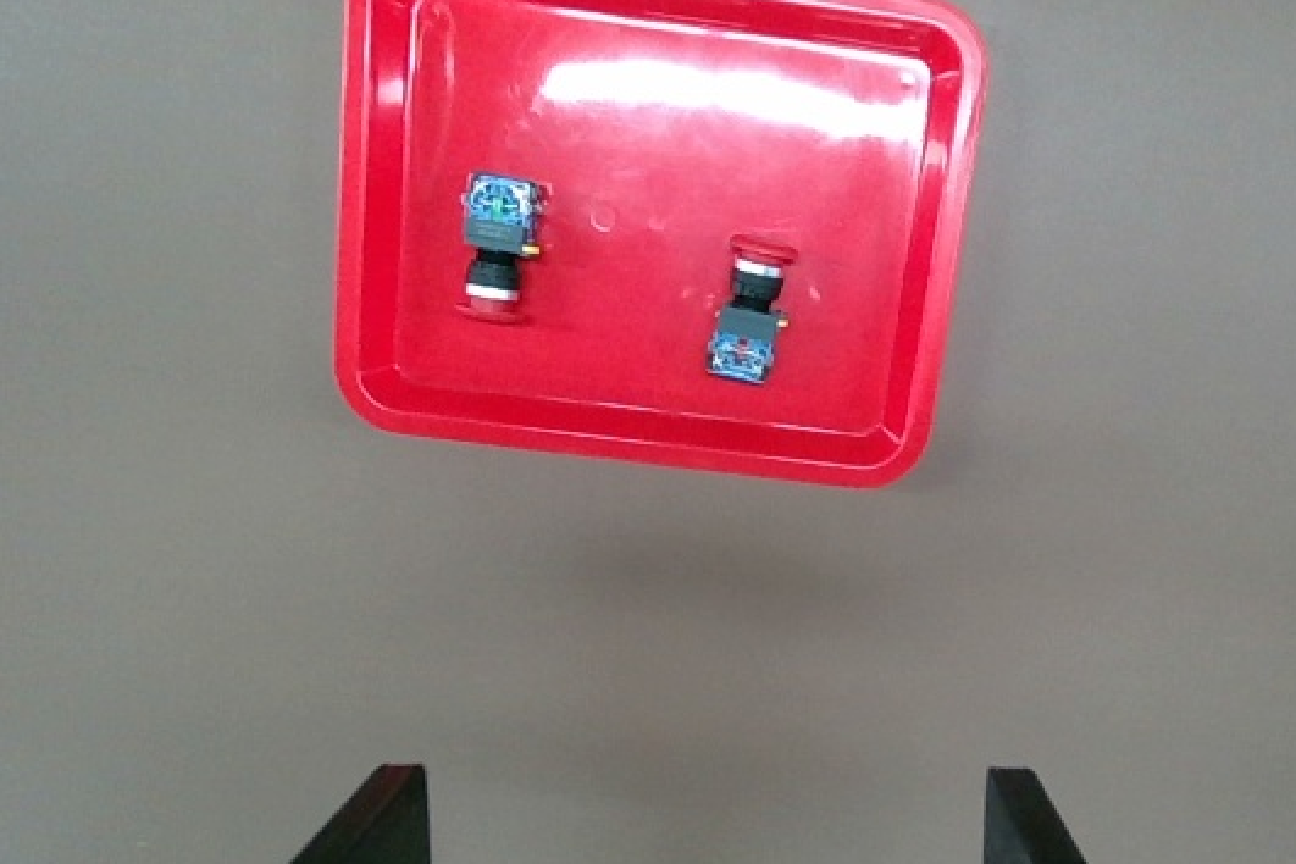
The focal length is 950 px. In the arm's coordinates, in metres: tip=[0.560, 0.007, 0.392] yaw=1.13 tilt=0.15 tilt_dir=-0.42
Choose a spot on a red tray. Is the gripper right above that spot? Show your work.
Red tray: at (694, 108)
Going straight down, the gripper lands at: (747, 386)
Error right in the picture ≈ -0.026 m
Error up in the picture ≈ 0.150 m
Picture right, in the arm's axes = (cos(yaw), sin(yaw)) = (cos(1.13), sin(1.13)) = (0.427, 0.904)
Picture up, in the arm's axes = (-sin(yaw), cos(yaw)) = (-0.904, 0.427)
Move = error right × picture right + error up × picture up = -0.026 × (0.427, 0.904) + 0.150 × (-0.904, 0.427) = (-0.147, 0.041) m
Goal = tip + move = (0.560, 0.007) + (-0.147, 0.041) = (0.413, 0.048) m
Distance to move = √((-0.147)² + 0.041²) = 0.153 m
Lined up (within 0.02 m)? 0.153 ≥ 0.02, so no
